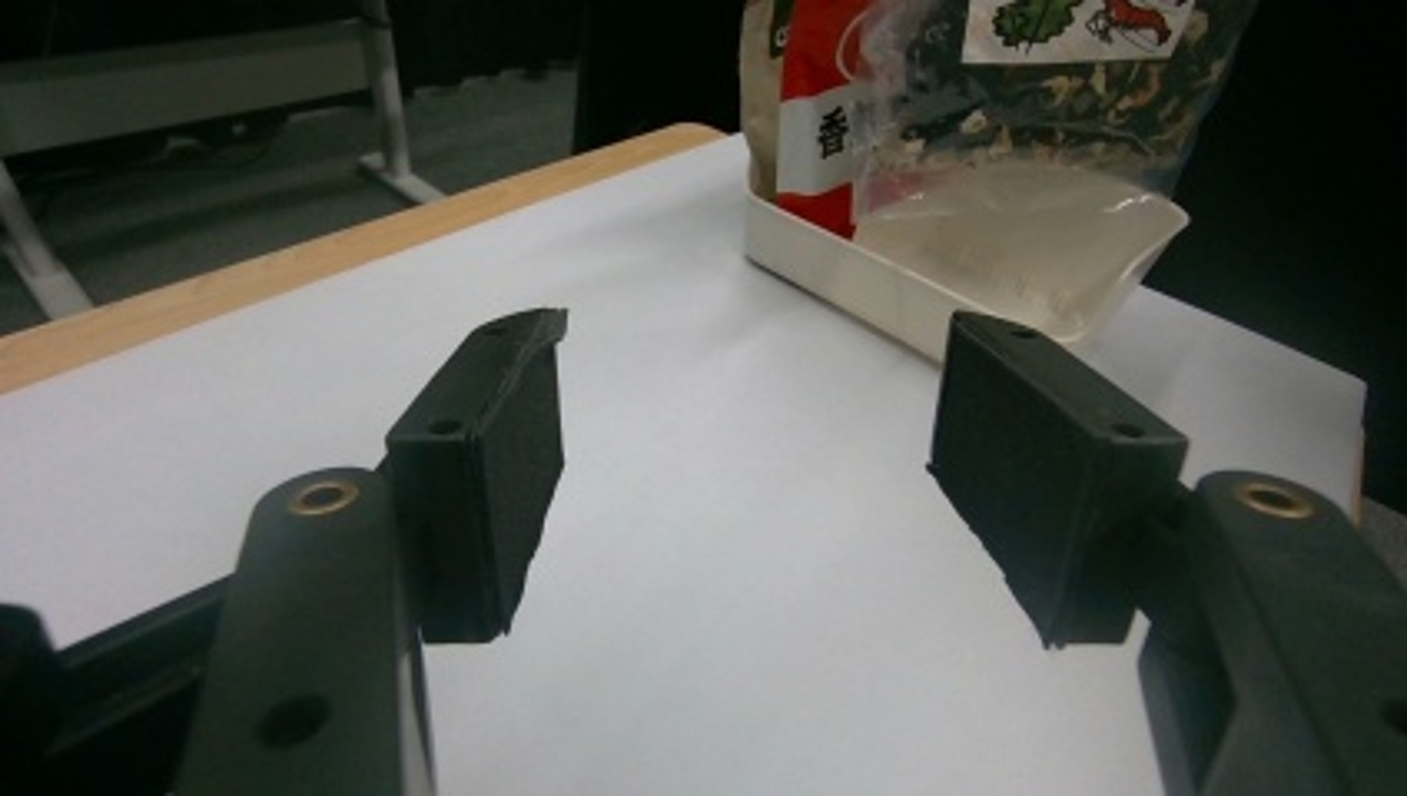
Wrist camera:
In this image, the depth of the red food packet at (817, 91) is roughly 39.3 cm.
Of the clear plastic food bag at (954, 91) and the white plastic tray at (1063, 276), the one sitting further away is the white plastic tray.
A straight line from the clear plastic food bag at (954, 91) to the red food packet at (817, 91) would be 7.1 cm long.
